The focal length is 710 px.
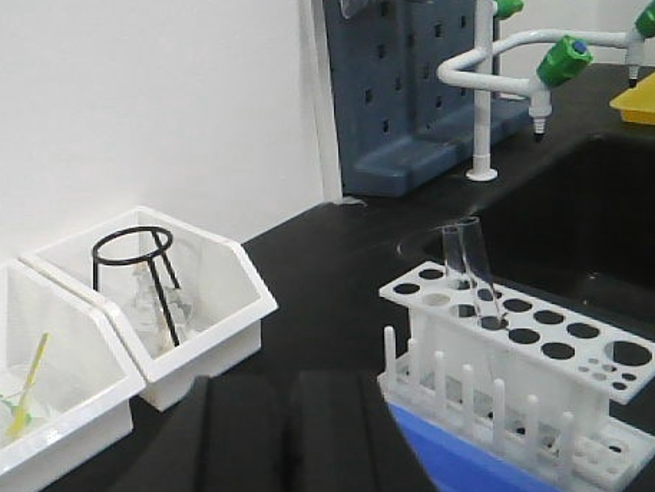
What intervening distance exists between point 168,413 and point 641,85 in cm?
107.4

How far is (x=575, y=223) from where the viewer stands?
1223 mm

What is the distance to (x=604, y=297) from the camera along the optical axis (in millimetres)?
1209

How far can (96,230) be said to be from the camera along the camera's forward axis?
790 millimetres

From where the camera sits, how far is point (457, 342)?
0.587 meters

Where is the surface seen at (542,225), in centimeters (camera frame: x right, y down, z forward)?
(33.7, -3.2, 113.8)

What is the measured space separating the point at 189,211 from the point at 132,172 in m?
0.101

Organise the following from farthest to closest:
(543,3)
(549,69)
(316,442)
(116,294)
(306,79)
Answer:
(543,3) > (306,79) > (549,69) > (116,294) > (316,442)

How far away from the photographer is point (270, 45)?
92.4cm

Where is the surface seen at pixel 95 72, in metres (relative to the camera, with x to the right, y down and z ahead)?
(-0.252, -0.188, 0.752)

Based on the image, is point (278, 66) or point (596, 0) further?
point (596, 0)

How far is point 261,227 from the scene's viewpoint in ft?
3.255

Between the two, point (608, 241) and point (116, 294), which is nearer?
point (116, 294)

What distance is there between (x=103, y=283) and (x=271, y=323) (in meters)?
0.188

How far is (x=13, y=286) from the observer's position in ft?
2.337

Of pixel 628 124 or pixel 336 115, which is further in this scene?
pixel 628 124

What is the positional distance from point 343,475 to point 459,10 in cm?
116.0

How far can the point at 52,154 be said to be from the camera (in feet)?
2.423

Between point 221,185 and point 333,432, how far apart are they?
2.736 ft

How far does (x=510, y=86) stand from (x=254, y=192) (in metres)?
0.356

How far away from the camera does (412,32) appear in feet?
3.558

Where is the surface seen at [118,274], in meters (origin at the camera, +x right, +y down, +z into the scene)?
(-0.209, 0.029, 0.692)

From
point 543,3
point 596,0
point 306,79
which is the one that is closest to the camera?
point 306,79
